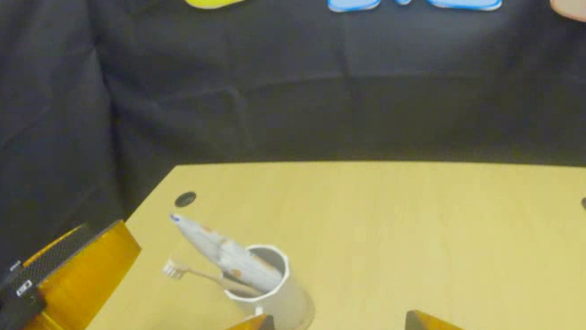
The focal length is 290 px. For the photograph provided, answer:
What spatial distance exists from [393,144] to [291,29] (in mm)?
370

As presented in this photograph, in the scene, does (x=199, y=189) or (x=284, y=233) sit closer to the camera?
(x=284, y=233)

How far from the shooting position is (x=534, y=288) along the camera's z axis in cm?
24.4

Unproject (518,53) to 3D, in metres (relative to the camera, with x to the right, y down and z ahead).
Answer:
(0.423, -0.272, 0.396)

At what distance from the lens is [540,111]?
439 mm

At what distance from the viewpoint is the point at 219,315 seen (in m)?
0.35

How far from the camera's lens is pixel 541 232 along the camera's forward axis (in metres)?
0.31

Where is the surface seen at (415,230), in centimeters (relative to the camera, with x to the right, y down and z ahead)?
(18.5, 11.1, 39.8)

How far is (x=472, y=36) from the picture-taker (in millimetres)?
422

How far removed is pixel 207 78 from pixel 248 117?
163 millimetres

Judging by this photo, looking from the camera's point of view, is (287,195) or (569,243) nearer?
(569,243)

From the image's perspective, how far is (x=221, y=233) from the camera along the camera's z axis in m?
0.50

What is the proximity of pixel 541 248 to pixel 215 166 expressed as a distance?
70.6cm

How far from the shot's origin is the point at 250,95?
0.69m

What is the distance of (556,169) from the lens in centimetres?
41.5

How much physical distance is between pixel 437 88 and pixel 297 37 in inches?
12.44

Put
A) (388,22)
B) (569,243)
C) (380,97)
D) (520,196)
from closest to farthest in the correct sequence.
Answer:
1. (569,243)
2. (520,196)
3. (388,22)
4. (380,97)

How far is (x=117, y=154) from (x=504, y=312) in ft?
3.59

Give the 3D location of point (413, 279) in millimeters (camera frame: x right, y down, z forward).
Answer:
(157, 170, 327)

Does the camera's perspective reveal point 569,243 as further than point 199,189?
No

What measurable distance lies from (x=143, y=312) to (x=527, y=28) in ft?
2.98

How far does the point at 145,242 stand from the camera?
1.713 ft

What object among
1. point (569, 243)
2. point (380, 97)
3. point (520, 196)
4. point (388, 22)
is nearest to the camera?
point (569, 243)
